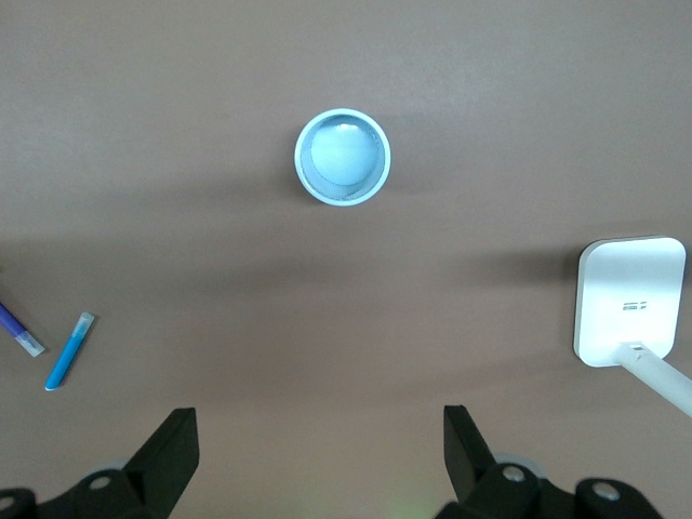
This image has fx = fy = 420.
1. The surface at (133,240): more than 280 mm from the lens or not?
yes
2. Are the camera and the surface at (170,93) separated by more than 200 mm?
yes
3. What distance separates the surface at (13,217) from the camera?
516 mm
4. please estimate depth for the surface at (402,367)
566 mm
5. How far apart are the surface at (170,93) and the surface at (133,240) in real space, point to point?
185 mm
